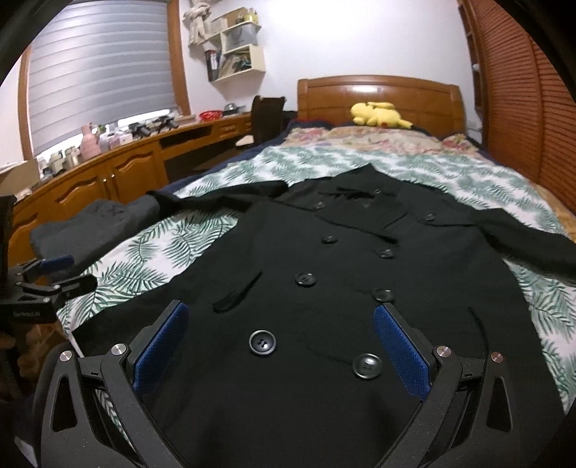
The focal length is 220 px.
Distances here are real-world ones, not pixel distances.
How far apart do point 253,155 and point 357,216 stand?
0.83 metres

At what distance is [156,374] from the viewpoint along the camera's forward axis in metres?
0.07

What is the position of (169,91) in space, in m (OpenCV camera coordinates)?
(-1.014, -1.321, 1.473)

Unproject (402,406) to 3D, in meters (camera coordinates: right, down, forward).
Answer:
(0.089, 0.125, 0.111)

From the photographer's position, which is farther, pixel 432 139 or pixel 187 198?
pixel 432 139

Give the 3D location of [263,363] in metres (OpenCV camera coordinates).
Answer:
(-0.015, 0.104, 0.163)

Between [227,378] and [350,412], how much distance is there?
0.10 meters

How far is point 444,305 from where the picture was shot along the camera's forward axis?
18.4cm

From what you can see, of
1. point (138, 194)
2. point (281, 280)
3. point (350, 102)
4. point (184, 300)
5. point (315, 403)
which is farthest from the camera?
point (350, 102)

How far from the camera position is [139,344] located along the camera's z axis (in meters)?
0.07

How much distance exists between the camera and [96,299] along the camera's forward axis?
0.22m

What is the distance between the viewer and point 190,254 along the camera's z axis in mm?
347

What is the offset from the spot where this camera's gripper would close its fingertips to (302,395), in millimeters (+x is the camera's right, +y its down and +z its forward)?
(15, 81, 6)

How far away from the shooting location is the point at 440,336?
0.15 m

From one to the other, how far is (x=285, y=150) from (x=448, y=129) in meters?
1.38

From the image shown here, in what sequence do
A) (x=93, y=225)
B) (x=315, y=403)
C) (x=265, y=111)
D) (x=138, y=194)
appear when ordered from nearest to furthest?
(x=315, y=403), (x=93, y=225), (x=138, y=194), (x=265, y=111)

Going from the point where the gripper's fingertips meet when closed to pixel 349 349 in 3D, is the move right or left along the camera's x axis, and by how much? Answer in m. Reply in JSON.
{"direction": "right", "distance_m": 0.057}

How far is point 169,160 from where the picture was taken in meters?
1.26

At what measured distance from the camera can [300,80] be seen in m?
1.66

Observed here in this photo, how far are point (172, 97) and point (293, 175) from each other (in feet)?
5.62

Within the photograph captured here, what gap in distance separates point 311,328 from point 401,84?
1.97m

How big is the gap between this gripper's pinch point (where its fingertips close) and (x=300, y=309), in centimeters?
9.6

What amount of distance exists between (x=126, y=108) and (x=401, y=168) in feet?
6.13

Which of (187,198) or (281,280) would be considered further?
(187,198)

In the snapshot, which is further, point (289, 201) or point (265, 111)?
point (265, 111)

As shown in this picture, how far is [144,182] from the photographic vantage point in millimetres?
1085

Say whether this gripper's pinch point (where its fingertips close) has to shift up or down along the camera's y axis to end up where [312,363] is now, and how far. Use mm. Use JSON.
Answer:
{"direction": "down", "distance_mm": 66}
